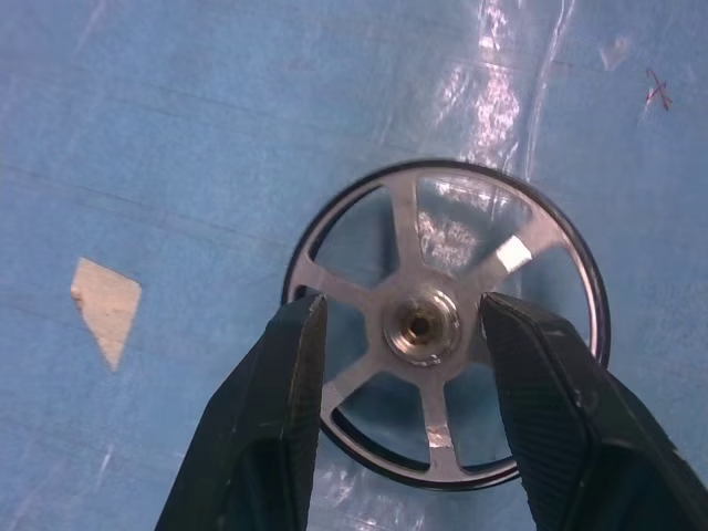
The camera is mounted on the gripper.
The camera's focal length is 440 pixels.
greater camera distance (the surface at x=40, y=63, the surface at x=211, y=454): surface at x=40, y=63
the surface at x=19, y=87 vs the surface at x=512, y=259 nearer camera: surface at x=512, y=259
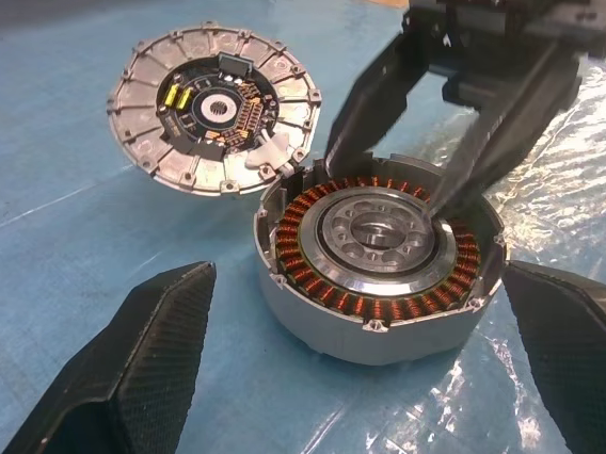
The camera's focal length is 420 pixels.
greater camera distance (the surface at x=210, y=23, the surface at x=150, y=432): surface at x=210, y=23
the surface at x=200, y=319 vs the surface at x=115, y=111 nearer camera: surface at x=200, y=319
